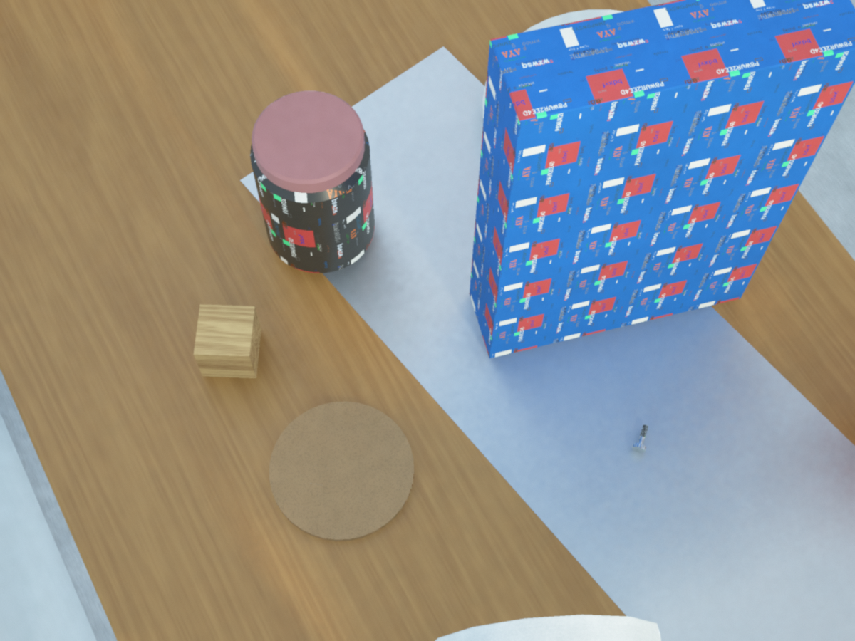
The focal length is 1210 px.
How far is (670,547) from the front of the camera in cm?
81.5

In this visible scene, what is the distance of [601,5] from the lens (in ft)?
3.34

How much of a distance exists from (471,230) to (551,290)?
0.465ft

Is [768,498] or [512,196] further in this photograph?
[768,498]

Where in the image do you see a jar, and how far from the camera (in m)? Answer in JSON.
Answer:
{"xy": [313, 181], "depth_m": 0.793}

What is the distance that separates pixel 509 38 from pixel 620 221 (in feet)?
0.51

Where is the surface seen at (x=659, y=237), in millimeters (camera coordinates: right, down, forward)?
(148, -53, 769)

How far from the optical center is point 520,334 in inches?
33.46

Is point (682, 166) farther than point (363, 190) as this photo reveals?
No

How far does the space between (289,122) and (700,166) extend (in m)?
0.28

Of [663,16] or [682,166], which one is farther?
[682,166]

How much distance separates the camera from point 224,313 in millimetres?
848

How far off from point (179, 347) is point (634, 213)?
1.146ft

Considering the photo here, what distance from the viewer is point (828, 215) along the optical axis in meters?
2.00

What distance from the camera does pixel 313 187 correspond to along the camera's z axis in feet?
2.62

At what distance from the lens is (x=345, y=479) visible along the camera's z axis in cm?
83.1

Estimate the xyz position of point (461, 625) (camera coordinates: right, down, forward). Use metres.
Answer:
(0.022, 0.200, 0.792)

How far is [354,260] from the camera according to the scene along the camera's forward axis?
900 mm

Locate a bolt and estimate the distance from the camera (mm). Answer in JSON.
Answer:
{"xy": [640, 441], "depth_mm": 841}
